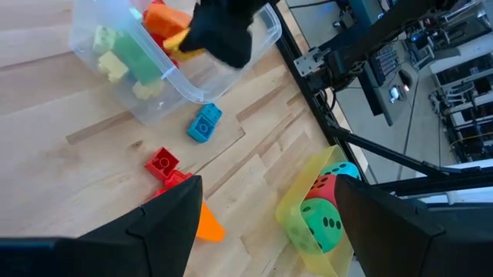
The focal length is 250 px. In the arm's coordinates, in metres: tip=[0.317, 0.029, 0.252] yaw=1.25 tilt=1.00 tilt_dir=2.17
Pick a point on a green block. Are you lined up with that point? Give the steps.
Green block: at (320, 215)
Where the gripper would land if lowered vertically: (104, 220)
Gap right in the image ≈ 0.345 m
Gap up in the image ≈ 0.021 m
Image right, in the arm's axes = (cos(yaw), sin(yaw)) = (cos(1.25), sin(1.25)) = (0.315, 0.949)
Image up, in the arm's axes = (-sin(yaw), cos(yaw)) = (-0.949, 0.315)
Move = gap right × image right + gap up × image up = 0.345 × (0.315, 0.949) + 0.021 × (-0.949, 0.315) = (0.089, 0.334) m
Target = tip + move = (0.317, 0.029) + (0.089, 0.334) = (0.406, 0.363) m
Distance to move = √(0.089² + 0.334²) = 0.346 m
Lined up (within 0.02 m)? 0.346 ≥ 0.02, so no
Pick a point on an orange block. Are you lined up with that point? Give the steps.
Orange block: at (166, 20)
Where the gripper would land if lowered vertically: (104, 220)
Gap right in the image ≈ 0.023 m
Gap up in the image ≈ 0.303 m
Image right, in the arm's axes = (cos(yaw), sin(yaw)) = (cos(1.25), sin(1.25)) = (0.315, 0.949)
Image up, in the arm's axes = (-sin(yaw), cos(yaw)) = (-0.949, 0.315)
Move = gap right × image right + gap up × image up = 0.023 × (0.315, 0.949) + 0.303 × (-0.949, 0.315) = (-0.280, 0.117) m
Target = tip + move = (0.317, 0.029) + (-0.280, 0.117) = (0.037, 0.146) m
Distance to move = √((-0.280)² + 0.117²) = 0.303 m
Lined up (within 0.02 m)? 0.303 ≥ 0.02, so no
